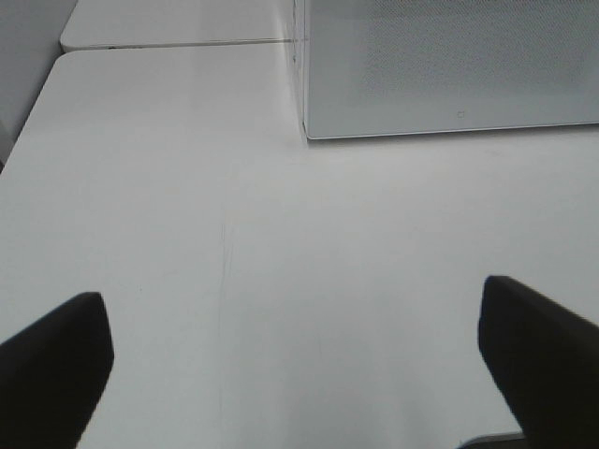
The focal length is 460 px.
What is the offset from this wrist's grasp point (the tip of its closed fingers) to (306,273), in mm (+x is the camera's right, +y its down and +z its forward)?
(8, 35, 318)

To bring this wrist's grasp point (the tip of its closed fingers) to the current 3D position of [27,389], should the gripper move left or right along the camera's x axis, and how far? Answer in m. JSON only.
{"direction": "left", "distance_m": 0.050}

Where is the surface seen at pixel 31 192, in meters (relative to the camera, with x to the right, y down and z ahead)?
(-0.293, -0.013, 0.514)

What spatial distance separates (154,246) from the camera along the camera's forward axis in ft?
1.518

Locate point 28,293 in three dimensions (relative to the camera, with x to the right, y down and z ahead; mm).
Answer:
(-247, 82, 429)

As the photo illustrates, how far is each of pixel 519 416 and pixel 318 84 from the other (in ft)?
1.378

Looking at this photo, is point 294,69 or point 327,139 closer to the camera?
point 327,139

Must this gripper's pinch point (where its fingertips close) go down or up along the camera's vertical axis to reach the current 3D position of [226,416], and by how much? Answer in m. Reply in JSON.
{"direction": "down", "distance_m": 0.131}

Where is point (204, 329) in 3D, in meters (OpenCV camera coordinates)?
(-0.081, 0.109, 0.403)

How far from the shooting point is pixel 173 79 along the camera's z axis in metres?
0.652

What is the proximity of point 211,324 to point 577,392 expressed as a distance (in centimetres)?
35.3

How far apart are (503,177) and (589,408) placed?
47.5 cm

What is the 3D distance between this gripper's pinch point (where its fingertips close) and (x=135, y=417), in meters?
0.296

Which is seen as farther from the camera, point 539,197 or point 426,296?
point 539,197

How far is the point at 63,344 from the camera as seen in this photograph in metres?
0.098

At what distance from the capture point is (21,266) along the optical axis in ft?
1.473

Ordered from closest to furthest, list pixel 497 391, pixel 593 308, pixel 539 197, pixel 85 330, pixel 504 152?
pixel 85 330
pixel 497 391
pixel 593 308
pixel 539 197
pixel 504 152

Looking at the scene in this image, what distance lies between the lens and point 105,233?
0.474 metres

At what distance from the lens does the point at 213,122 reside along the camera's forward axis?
590 mm

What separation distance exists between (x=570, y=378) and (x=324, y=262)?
0.362 m

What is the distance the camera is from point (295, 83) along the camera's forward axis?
64.1 centimetres

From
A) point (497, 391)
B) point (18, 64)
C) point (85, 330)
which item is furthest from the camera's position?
point (18, 64)

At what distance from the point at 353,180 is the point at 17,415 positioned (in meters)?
0.454

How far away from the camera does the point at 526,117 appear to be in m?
0.548

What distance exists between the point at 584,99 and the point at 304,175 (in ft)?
1.090

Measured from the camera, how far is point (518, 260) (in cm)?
44.5

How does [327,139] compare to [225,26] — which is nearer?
[327,139]
